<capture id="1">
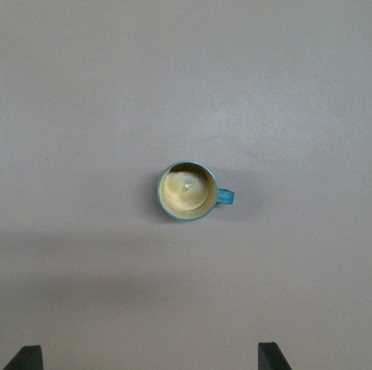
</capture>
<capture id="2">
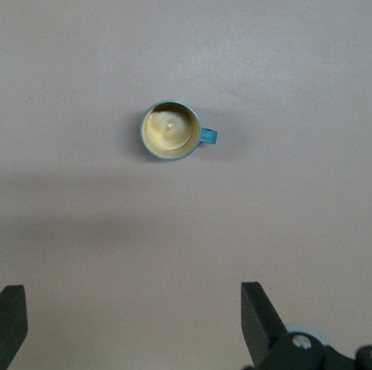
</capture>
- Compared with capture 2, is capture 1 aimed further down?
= no
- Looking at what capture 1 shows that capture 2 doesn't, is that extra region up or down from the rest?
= up
